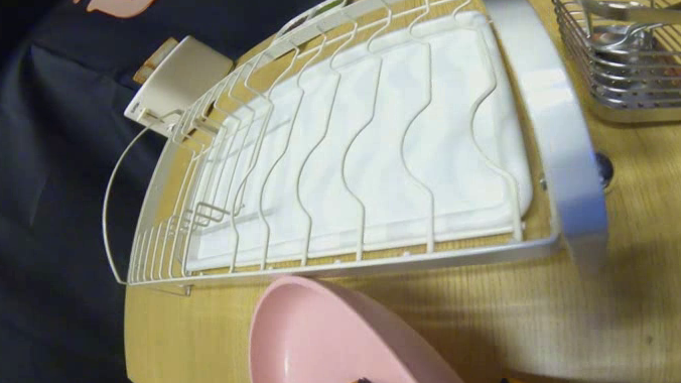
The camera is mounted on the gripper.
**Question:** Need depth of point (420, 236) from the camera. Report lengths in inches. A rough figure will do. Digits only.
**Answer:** 7

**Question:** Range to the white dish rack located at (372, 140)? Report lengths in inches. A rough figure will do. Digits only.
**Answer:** 9

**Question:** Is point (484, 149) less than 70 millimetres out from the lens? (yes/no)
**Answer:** no

